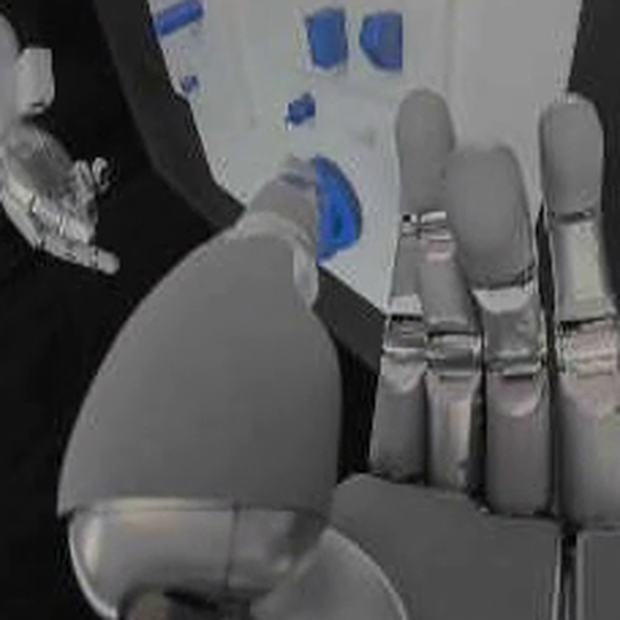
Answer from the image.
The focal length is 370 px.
does the surface at (588, 9) exceed 8 inches in distance from the camera
Reply YES or NO. Answer: NO
The surface at (365, 295) is how far from the surface at (561, 9)? Answer: ~9.0 inches
Which is closer to the camera if you compare the surface at (613, 53) and the surface at (371, 281)? Answer: The surface at (613, 53) is nearer the lens.
The surface at (561, 9) — depth? Answer: The depth is 3.5 inches.
Measure how far the surface at (422, 61) and the surface at (588, 9) are from each other. Answer: About 2.8 inches apart.
which one is more distant the surface at (422, 61) or the surface at (365, 295) Answer: Farther: the surface at (365, 295)
Tell me the distance between the surface at (613, 53) and the surface at (278, 20). Answer: That's roughly 7.2 inches.
In this picture, how far from the camera is the surface at (278, 20)? Answer: It's 7.9 inches away.
